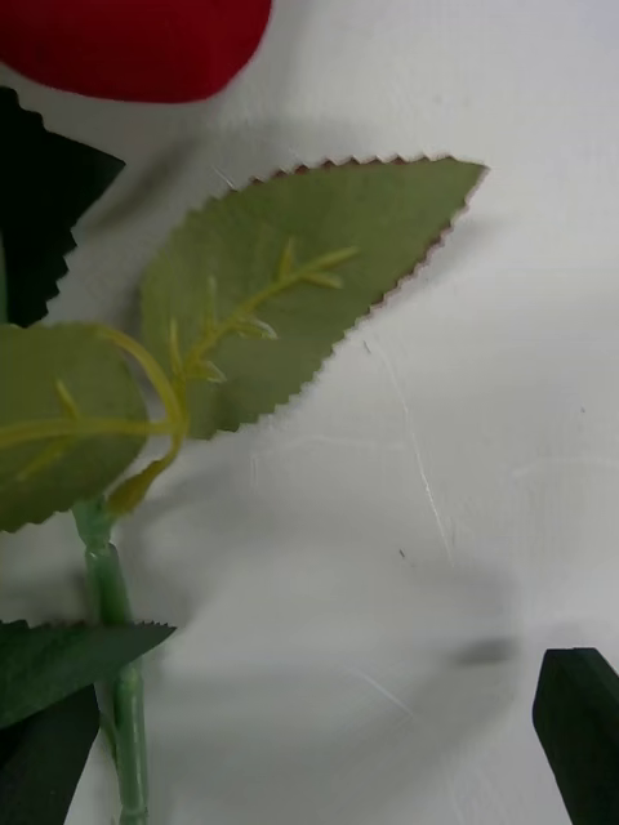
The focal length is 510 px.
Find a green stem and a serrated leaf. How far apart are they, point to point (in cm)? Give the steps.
Green stem: pixel (106, 580), depth: about 9.4 cm
Serrated leaf: pixel (277, 250), depth: about 7.8 cm
Difference across the image: about 6.5 cm
Depth difference = 9.4 - 7.8 = 1.6 cm
Straight-line distance = sqrt(difference across the image^2 + depth difference^2) = sqrt(6.5^2 + 1.6^2) = 6.7 cm
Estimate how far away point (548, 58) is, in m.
0.079
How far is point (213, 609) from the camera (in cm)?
10.0
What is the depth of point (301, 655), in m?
0.105
